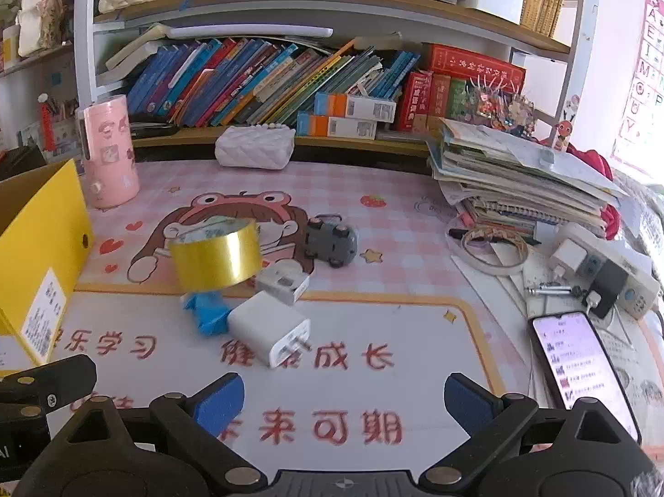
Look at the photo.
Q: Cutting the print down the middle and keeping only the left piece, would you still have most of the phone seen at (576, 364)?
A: no
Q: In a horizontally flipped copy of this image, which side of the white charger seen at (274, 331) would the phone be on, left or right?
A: left
